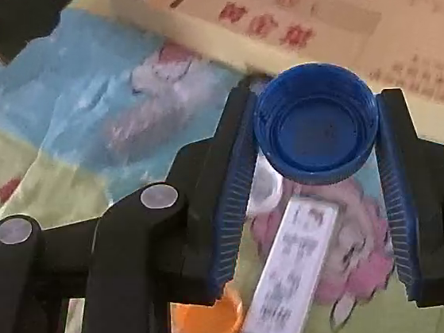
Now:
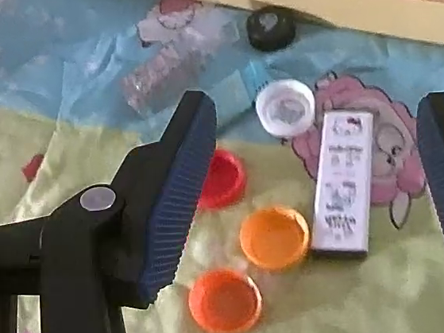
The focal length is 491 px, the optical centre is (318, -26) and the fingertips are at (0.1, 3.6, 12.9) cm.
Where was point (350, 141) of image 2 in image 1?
[307, 233]
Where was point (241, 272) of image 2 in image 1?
out of view
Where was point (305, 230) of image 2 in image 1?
[239, 315]
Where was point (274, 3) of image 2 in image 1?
[267, 70]
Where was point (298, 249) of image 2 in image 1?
[228, 330]
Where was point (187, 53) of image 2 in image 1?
[170, 109]
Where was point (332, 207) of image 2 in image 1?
[271, 297]
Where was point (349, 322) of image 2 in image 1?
out of view
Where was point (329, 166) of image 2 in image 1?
[279, 255]
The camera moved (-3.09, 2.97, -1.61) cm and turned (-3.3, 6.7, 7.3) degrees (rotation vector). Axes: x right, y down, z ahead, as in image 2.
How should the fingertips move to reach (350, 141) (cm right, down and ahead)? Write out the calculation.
Match in image 1: (307, 233)
Lens distortion: significant, but it mostly cancels in the depth
Without the rotation = (307, 233) rotated by (3.3, -6.7, -7.3) degrees = (281, 202)
Disparity in x = 281 − 350 = -69 px
Pixels from centre = 281 − 318 = -37 px
Depth = (focal length × move right − pixels from centre × move ahead) / disparity = (491 × (-3.09) − (-37) × (-1.61)) / (-69) = (-1517.19 − 59.57) / (-69) = -1576.76 / (-69) = 22.9 cm
Right of the camera ≈ 1.6 cm
Down from the camera ≈ 8.1 cm
Offset = (right, down, depth) − fingertips = (1.6, 8.1, 22.9) − (0.1, 3.6, 12.9) = (1.5, 4.5, 10.0) cm
Would closing now pinch that exact spot? no
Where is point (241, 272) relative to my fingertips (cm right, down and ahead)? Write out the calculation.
Match in image 1: out of view, so can't triangulate
Depth by eye ≈ 18.8 cm
Right of the camera ≈ -3.4 cm
Down from the camera ≈ 13.2 cm
Offset = (right, down, depth) − fingertips = (-3.4, 13.2, 18.8) − (0.1, 3.6, 12.9) = (-3.5, 9.6, 5.9) cm
Would closing now pinch that exact spot? no
